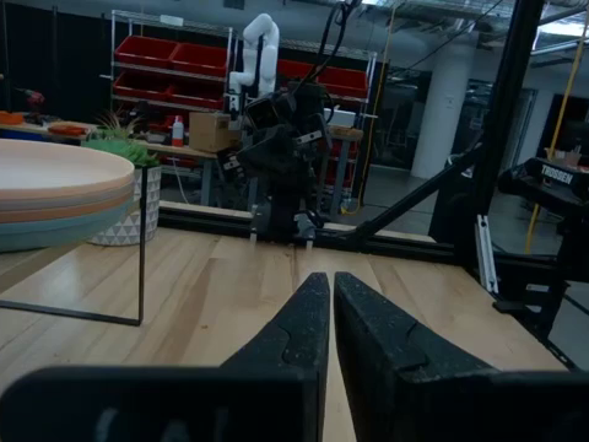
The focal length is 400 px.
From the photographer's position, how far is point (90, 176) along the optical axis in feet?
0.95

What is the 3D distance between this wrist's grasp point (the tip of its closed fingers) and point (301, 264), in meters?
0.58

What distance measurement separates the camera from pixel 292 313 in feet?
0.26

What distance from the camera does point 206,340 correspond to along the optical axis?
436 mm

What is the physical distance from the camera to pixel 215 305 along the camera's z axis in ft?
1.68

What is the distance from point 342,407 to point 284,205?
0.45 meters

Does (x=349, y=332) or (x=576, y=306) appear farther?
(x=576, y=306)

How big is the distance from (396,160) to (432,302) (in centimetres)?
444.8

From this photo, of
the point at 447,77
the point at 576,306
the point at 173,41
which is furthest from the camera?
the point at 447,77

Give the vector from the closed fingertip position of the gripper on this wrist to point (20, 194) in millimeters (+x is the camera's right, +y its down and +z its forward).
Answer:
(-174, -36, 126)

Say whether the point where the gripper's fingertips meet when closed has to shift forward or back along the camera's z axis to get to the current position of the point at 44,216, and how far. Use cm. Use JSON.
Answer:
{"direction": "forward", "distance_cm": 13.6}

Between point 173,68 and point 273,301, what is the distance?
11.742 feet

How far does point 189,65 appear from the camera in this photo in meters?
3.63

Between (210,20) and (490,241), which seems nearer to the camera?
(490,241)

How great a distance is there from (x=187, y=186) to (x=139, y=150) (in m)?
2.87

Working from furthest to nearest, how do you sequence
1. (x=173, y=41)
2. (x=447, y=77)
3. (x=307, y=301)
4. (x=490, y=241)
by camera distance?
1. (x=447, y=77)
2. (x=173, y=41)
3. (x=490, y=241)
4. (x=307, y=301)

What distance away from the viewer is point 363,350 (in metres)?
0.08

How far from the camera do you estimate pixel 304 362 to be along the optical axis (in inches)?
2.38

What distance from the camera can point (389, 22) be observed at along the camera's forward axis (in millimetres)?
4576

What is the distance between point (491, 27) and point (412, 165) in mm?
1827

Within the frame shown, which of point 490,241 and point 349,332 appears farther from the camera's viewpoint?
point 490,241

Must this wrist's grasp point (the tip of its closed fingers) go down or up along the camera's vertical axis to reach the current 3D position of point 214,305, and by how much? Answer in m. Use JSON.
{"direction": "down", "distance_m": 0.088}

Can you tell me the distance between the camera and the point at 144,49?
3.67 m

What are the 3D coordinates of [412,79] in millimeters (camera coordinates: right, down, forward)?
(1409, -1684, 4713)

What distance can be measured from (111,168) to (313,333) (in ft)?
0.99

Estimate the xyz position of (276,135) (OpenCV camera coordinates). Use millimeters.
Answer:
(-25, -120, 562)

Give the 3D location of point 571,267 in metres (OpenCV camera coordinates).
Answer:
(0.590, 0.098, 0.831)
